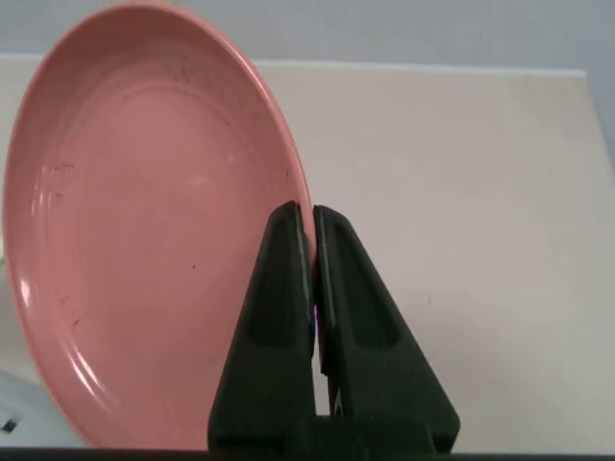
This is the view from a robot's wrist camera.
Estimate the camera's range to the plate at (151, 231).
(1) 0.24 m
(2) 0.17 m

2

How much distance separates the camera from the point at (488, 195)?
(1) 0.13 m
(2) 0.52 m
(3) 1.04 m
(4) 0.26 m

2

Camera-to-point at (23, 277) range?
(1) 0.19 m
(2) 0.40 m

1

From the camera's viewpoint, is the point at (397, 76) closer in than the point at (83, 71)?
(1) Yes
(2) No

2

